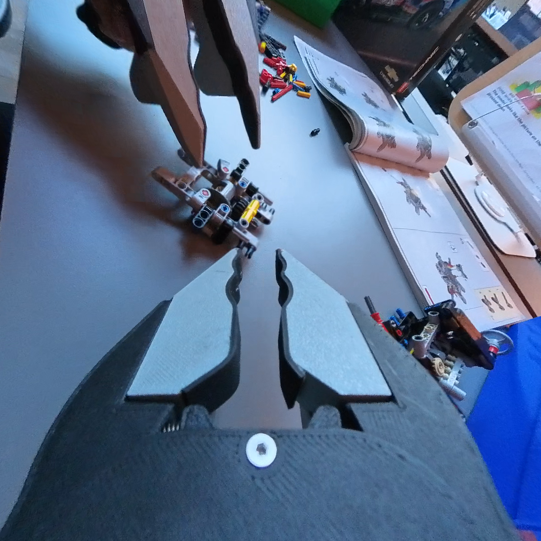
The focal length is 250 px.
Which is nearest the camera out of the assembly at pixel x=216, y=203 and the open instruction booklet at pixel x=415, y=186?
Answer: The assembly.
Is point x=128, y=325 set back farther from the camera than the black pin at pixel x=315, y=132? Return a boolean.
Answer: False
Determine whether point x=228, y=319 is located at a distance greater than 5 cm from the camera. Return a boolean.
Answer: True
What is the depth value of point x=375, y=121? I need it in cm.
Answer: 34.3 cm.
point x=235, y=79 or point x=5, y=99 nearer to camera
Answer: Point x=235, y=79.
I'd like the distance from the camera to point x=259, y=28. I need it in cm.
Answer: 39.2 cm.
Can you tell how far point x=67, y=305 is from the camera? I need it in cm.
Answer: 12.8 cm.
